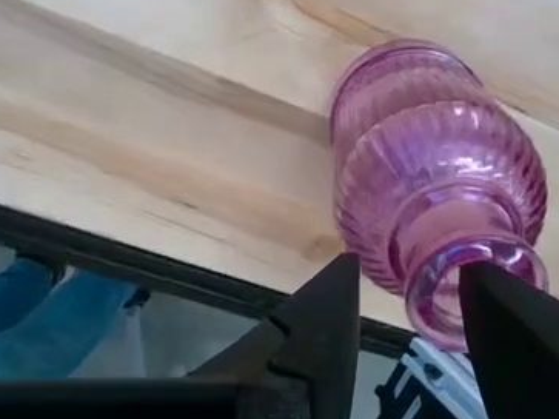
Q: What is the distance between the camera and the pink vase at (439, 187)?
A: 12.0 cm.
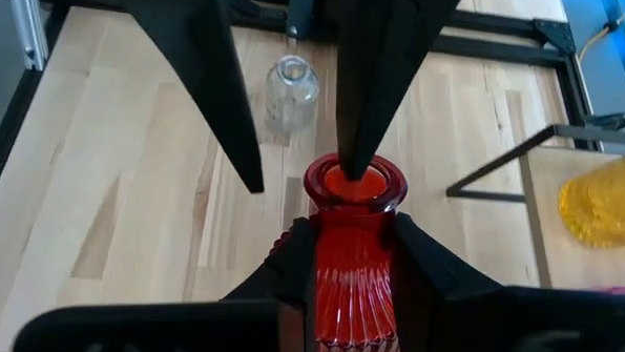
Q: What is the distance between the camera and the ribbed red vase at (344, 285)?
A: 10.0 cm.
